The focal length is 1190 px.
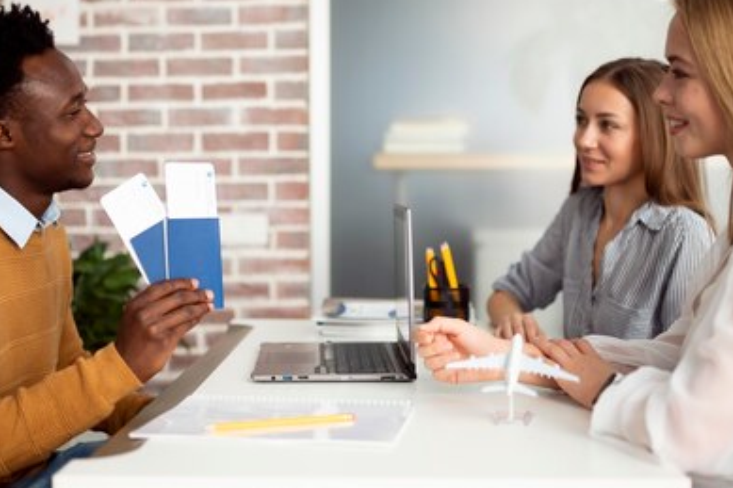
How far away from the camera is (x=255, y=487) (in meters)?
1.31

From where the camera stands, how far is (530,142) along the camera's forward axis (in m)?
3.71

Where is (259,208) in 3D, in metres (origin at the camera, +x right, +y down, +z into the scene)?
(-0.33, -0.11, 3.67)

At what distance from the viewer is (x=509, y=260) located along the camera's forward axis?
373 cm

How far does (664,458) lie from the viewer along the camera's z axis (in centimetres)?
141

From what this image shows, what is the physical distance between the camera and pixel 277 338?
8.15 feet

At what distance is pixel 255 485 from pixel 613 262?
1.44 meters

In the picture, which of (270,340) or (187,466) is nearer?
(187,466)

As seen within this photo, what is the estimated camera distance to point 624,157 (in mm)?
2605

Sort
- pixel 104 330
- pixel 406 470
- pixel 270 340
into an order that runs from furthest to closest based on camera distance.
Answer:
pixel 104 330 > pixel 270 340 > pixel 406 470

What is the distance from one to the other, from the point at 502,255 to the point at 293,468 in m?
2.45

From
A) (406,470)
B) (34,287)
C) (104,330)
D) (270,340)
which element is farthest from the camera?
(104,330)

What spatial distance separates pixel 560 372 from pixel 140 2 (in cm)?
239

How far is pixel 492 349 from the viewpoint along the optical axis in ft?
6.18

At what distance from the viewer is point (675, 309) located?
8.06 feet

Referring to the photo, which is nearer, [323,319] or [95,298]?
[323,319]

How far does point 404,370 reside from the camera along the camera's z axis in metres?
2.03

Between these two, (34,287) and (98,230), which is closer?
(34,287)

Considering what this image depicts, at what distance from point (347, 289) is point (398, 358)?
63.5 inches

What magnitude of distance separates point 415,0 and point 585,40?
1.74 ft

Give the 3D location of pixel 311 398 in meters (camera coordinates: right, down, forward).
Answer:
(-0.08, 0.23, 1.78)

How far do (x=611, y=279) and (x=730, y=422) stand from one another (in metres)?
1.16

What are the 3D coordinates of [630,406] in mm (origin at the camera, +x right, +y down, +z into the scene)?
(327, 201, 1483)
